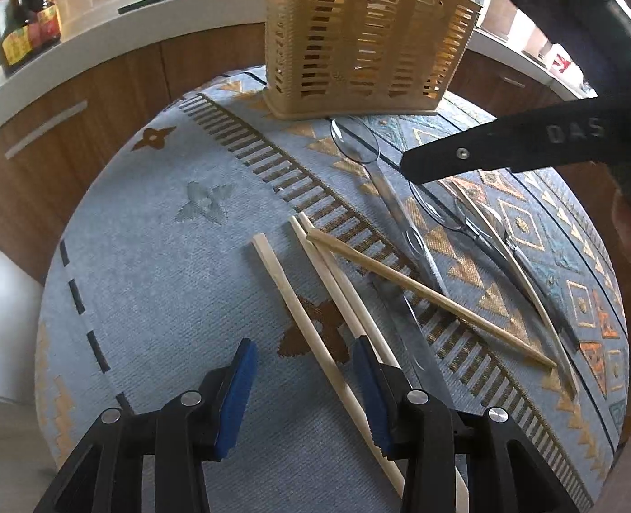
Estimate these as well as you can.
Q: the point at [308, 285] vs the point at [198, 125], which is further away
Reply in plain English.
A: The point at [198, 125] is more distant.
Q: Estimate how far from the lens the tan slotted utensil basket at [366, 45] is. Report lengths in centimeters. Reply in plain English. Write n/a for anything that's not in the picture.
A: That's 16.9 cm.
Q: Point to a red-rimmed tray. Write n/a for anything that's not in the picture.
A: n/a
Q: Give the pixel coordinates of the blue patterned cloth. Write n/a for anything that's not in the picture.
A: [163, 258]
